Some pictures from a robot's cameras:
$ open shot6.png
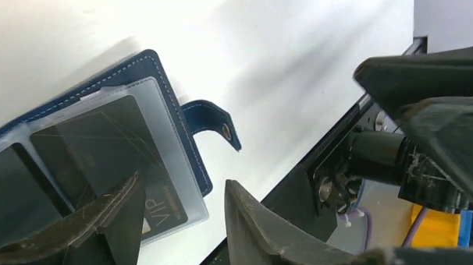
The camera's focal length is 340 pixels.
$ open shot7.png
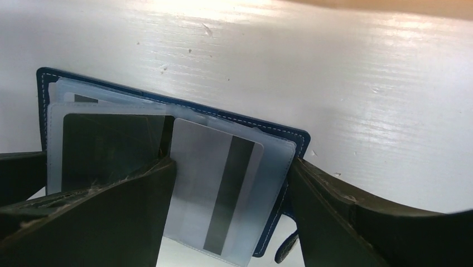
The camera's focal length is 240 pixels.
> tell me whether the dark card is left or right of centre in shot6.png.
left
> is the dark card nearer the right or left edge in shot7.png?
left
